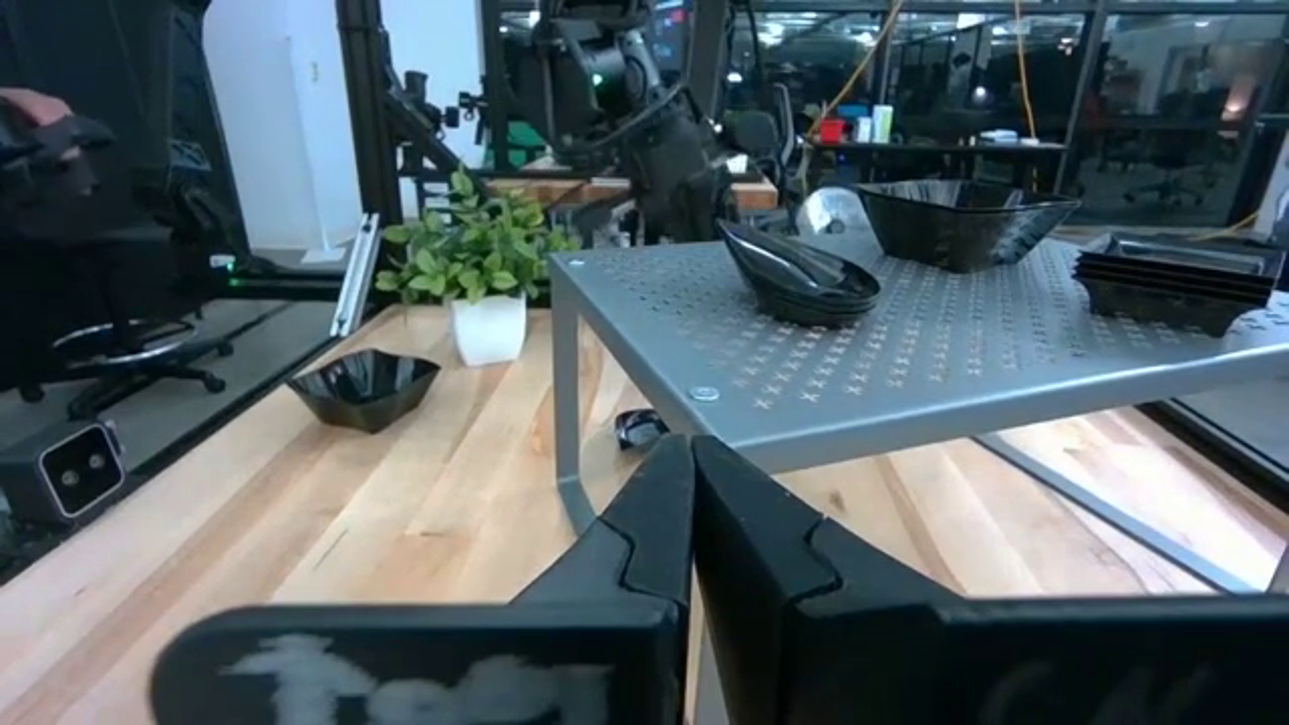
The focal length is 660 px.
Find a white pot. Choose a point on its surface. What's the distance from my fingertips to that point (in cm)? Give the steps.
Where the fingertips would meet: pixel (705, 475), depth: about 10.9 cm
White pot: pixel (490, 323), depth: about 58.2 cm
Ahead = object depth - fingertip depth = 58.2 - 10.9 = 47.3 cm
Right of the fingertips: about -14.5 cm
Down from the fingertips: about -5.5 cm
Distance = sqrt(ahead^2 + right^2 + down^2) = sqrt(47.3^2 + (-14.5)^2 + (-5.5)^2) = 49.8 cm
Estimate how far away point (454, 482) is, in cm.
42.9
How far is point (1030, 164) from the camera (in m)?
3.792
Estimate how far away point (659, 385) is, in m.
0.211
